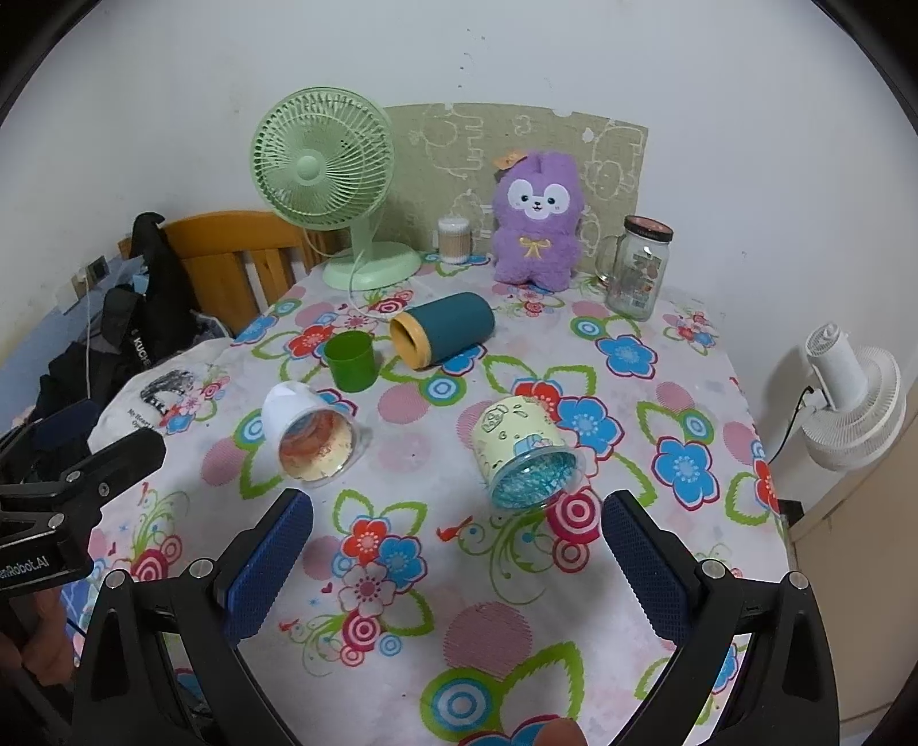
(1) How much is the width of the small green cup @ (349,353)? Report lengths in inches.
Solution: I'd put it at 1.9 inches.
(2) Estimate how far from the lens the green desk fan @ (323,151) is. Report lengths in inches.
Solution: That's 13.5 inches.
